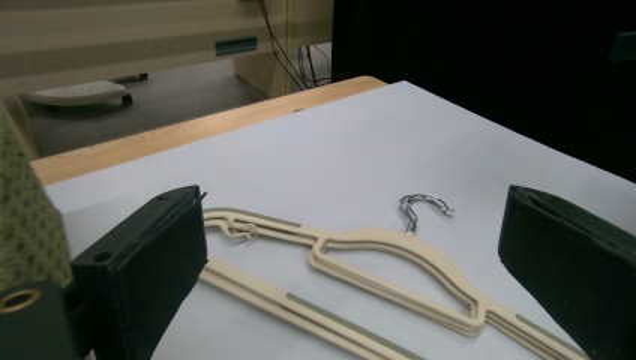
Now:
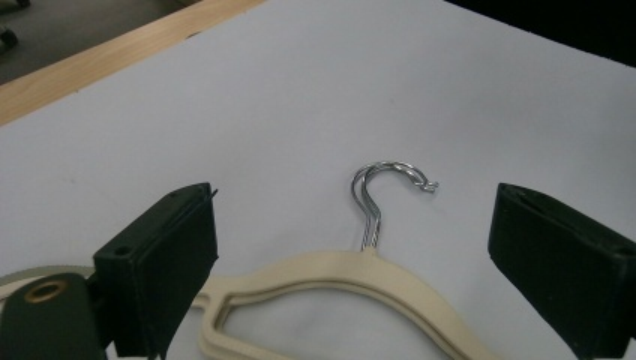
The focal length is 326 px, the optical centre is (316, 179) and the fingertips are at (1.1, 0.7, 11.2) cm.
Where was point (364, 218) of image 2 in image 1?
[407, 221]
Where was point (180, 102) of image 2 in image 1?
[295, 145]
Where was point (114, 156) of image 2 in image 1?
[257, 167]
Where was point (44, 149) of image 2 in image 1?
[216, 156]
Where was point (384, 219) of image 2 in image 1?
[419, 224]
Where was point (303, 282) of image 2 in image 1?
[371, 242]
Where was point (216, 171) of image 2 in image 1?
[318, 184]
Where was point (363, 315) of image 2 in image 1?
[405, 266]
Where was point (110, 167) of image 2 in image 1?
[255, 171]
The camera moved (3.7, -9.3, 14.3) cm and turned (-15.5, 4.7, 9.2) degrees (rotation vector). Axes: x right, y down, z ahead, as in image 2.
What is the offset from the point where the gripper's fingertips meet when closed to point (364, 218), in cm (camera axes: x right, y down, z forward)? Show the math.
In image 1: (407, 221)
Lens distortion: small
With the camera's turn undone = (407, 221) rotated by (15.5, -4.7, -9.2) degrees = (378, 120)
Shift in y = 120 - 218 = -98 px
Pixels from centre = 120 - 179 = -59 px
Depth = (focal length × move down - pixels from centre × move ahead) / shift = (326 × (-9.3) - (-59) × 14.3) / (-98) = (-3031.8 - (-843.7)) / (-98) = -2188.1 / (-98) = 22.3 cm
Right of the camera = (x - centre x) × depth / focal length = (364 - 316) × 22.3 / 326 = 3.3 cm
Down from the camera = (y - centre y) × depth / focal length = (218 - 179) × 22.3 / 326 = 2.7 cm
Offset = (right, down, depth) - fingertips = (3.3, 2.7, 22.3) - (1.1, 0.7, 11.2) = (2.2, 2.0, 11.1) cm
If I closed now, would that point be between the fingertips? no
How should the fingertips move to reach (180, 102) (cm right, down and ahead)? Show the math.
In image 1: (295, 145)
Lens distortion: small
With the camera's turn undone = (295, 145) rotated by (15.5, -4.7, -9.2) degrees = (252, 57)
Shift in x = 252 - 180 = 72 px
Pixels from centre = 252 - 316 = -64 px
Depth = (focal length × move right - pixels from centre × move ahead) / shift = (326 × 3.7 - (-64) × 14.3) / 72 = (1206.2 - (-915.2)) / 72 = 2121.4 / 72 = 29.5 cm
Right of the camera = (x - centre x) × depth / focal length = (180 - 316) × 29.5 / 326 = -12.3 cm
Down from the camera = (y - centre y) × depth / focal length = (102 - 179) × 29.5 / 326 = -7.0 cm
Offset = (right, down, depth) - fingertips = (-12.3, -7.0, 29.5) - (1.1, 0.7, 11.2) = (-13.4, -7.7, 18.3) cm
If I closed now, would that point be between the fingertips? no
